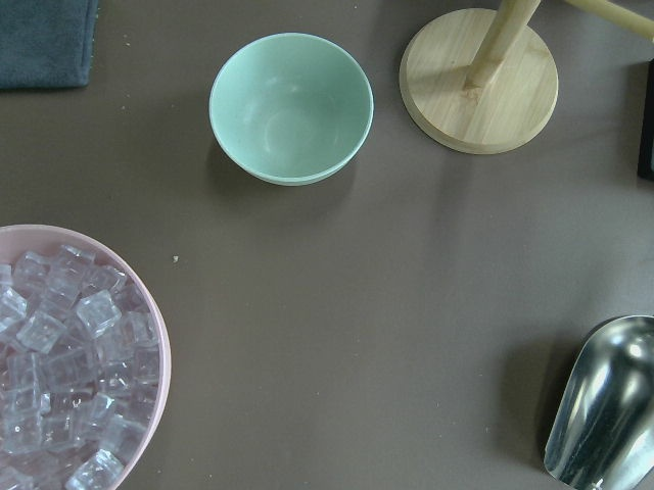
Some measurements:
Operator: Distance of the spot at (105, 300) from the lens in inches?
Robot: 12.9 in.
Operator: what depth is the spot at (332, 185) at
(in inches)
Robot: 17.0 in.
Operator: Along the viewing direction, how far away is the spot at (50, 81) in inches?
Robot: 17.3 in.
